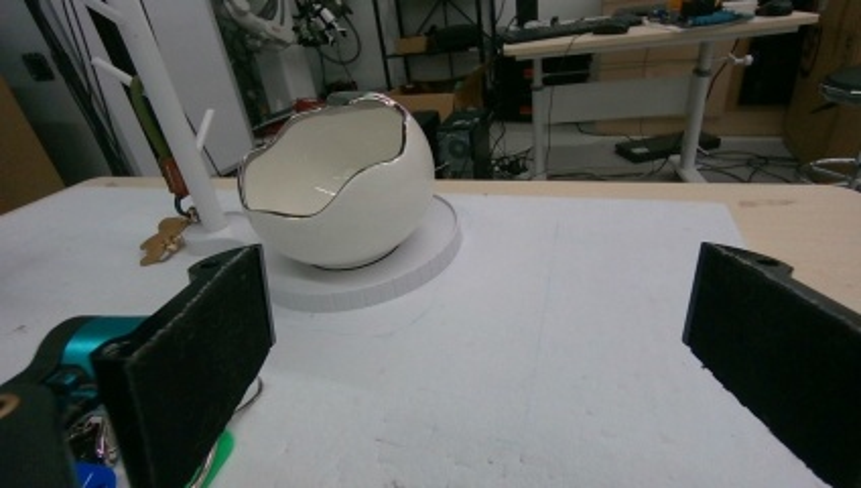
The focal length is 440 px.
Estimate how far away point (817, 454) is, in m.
0.064
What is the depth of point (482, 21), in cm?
269.6
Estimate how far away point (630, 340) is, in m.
0.235
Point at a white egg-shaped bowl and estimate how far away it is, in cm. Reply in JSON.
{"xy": [356, 184], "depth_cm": 25.5}
